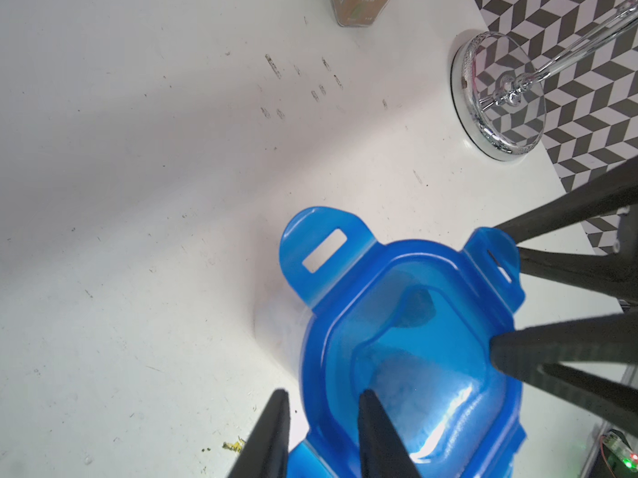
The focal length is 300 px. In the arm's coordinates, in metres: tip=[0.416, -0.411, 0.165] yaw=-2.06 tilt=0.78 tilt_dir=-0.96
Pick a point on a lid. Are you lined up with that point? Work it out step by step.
Lid: pixel (413, 335)
Spot straight below the gripper: (310, 398)
Gap right in the picture ~ 0.042 m
Gap up in the picture ~ 0.015 m
Picture right, in the arm's axes = (cos(yaw), sin(yaw)) = (cos(-2.06), sin(-2.06)) = (-0.470, -0.883)
Picture up, in the arm's axes = (-sin(yaw), cos(yaw)) = (0.883, -0.470)
Move = gap right * picture right + gap up * picture up = 0.042 * (-0.470, -0.883) + 0.015 * (0.883, -0.470) = (-0.006, -0.044) m
Target = tip + move = (0.416, -0.411) + (-0.006, -0.044) = (0.410, -0.455) m
Distance to move = sqrt((-0.006)**2 + (-0.044)**2) = 0.044 m
Lined up (within 0.02 m)? 0.044 >= 0.02, so no
